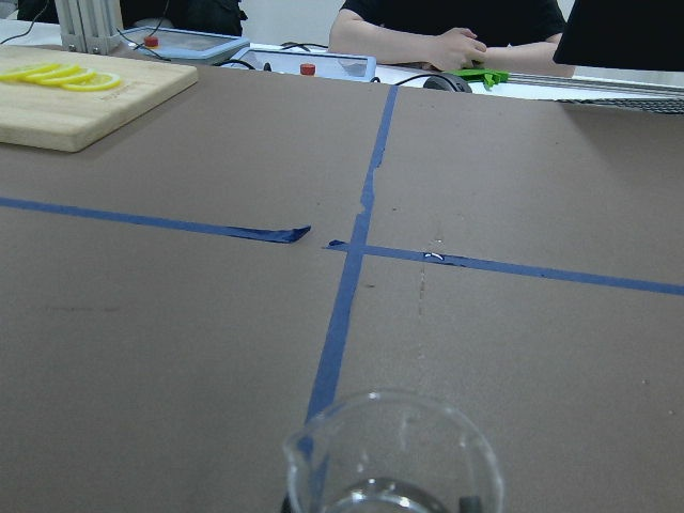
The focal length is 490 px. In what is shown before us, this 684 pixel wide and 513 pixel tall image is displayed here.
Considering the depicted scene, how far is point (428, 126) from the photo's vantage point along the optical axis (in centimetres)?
51.5

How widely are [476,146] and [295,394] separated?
0.34 m

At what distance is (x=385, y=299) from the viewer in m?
0.27

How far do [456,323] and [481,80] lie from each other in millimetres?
977

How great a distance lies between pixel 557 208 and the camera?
376mm

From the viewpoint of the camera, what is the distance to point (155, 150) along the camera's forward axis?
41.5 centimetres

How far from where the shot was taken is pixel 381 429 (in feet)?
0.64

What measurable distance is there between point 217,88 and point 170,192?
26.8cm

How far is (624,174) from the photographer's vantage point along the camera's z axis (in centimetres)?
44.4

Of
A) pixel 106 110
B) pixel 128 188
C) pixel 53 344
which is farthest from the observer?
pixel 106 110

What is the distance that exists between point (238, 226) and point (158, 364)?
0.12 metres

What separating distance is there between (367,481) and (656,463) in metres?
0.12

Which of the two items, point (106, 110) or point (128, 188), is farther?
point (106, 110)

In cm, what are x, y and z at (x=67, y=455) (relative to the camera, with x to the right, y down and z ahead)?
(-10.0, 7.3, 17.8)

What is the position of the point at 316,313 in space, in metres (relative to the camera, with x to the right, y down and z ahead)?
(-0.014, 0.030, 0.255)

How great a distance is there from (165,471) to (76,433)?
0.04 m

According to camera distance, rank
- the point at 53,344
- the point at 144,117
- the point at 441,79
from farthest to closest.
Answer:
the point at 441,79 → the point at 144,117 → the point at 53,344

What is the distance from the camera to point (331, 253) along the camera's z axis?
0.30 m

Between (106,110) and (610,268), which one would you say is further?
(106,110)

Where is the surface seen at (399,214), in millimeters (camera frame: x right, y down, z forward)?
(40, -29, 352)

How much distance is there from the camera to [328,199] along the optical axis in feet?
1.19

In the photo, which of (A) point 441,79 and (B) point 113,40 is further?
(A) point 441,79

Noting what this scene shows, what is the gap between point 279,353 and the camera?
229mm
